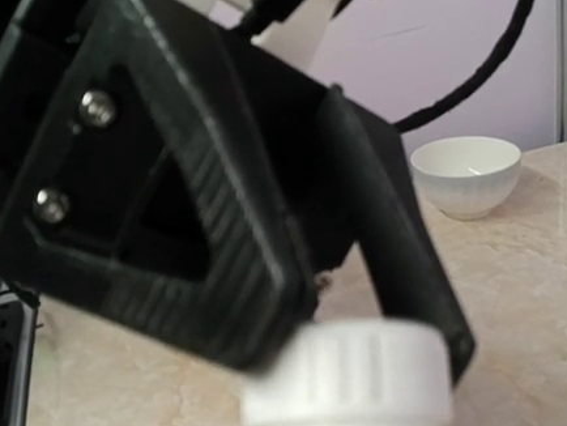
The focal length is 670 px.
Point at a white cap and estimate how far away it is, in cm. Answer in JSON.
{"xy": [342, 373], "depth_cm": 8.0}
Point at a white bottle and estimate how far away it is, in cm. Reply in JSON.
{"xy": [349, 412], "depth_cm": 7.8}
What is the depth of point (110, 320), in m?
0.106
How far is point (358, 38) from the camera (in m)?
0.798
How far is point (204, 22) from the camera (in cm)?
12.7
